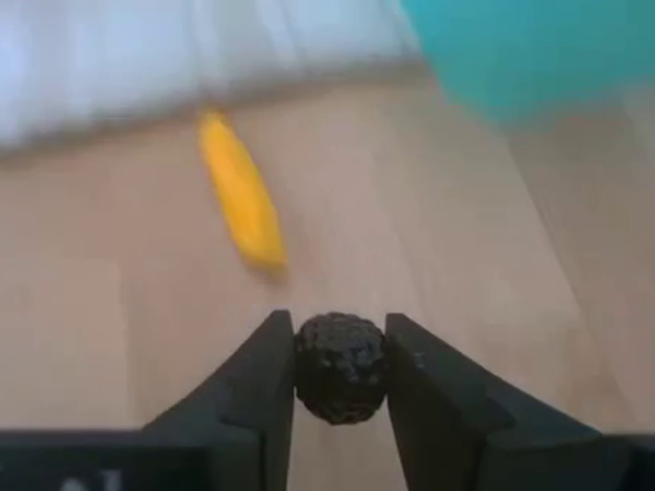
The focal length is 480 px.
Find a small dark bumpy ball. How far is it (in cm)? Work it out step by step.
Location: (339, 365)
Edges: (341, 314), (341, 424)
Size in pixels = 424 - 314 = 110 px
Physical size ≈ 2.3 cm
Distance from the camera = focal length × physical size / size in pixels = 480 × 2.3 / 110 = 10.0 cm
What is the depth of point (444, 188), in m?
0.171
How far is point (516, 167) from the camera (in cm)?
17.2
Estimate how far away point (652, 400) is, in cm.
14.0
